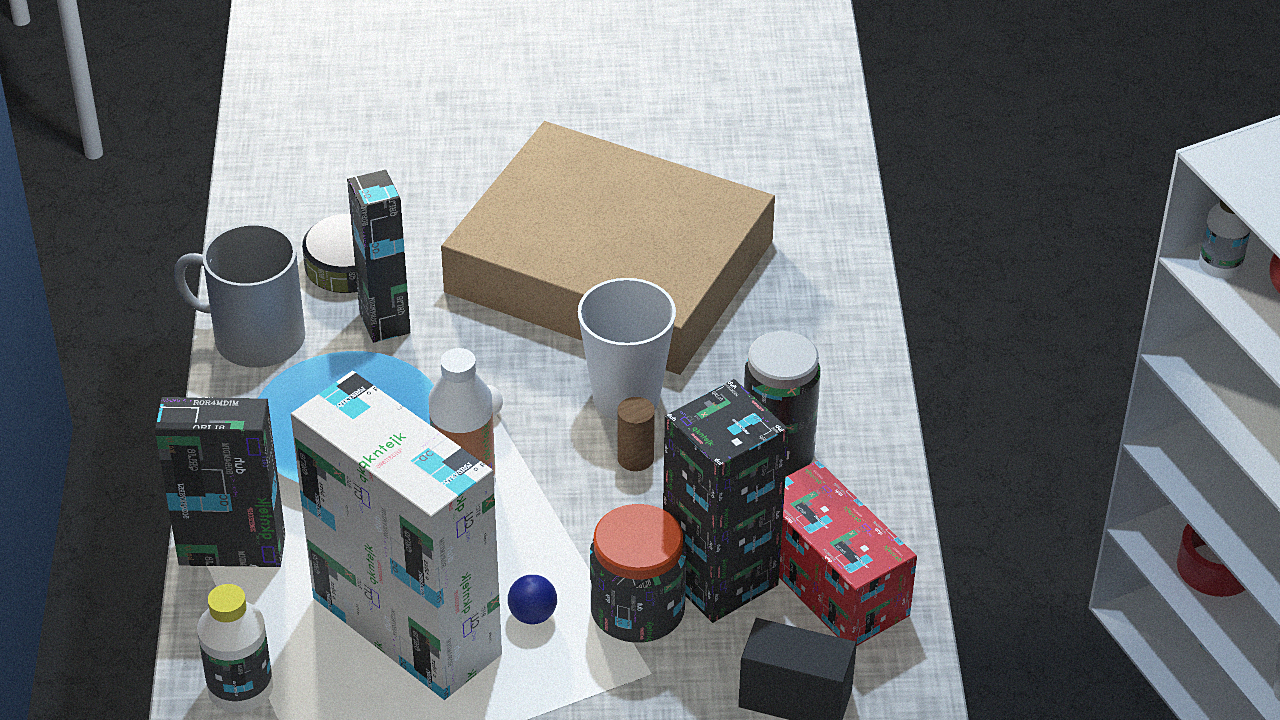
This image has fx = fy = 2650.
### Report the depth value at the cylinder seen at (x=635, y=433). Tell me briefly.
From the viewpoint of this photo, the cylinder seen at (x=635, y=433) is 7.8ft away.

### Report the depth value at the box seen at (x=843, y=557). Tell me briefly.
From the viewpoint of this photo, the box seen at (x=843, y=557) is 7.3ft away.

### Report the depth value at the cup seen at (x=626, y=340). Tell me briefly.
From the viewpoint of this photo, the cup seen at (x=626, y=340) is 8.1ft away.

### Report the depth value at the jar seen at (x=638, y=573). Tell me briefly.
From the viewpoint of this photo, the jar seen at (x=638, y=573) is 7.2ft away.

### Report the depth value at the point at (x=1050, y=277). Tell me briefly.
From the viewpoint of this photo, the point at (x=1050, y=277) is 13.0ft away.

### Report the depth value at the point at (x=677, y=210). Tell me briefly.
From the viewpoint of this photo, the point at (x=677, y=210) is 8.4ft away.

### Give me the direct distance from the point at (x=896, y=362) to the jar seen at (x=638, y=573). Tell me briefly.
The estimated distance from the jar seen at (x=638, y=573) to the point at (x=896, y=362) is 1.4ft.

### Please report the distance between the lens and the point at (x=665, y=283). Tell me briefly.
From where the picture was taken, the point at (x=665, y=283) is about 8.2ft away.

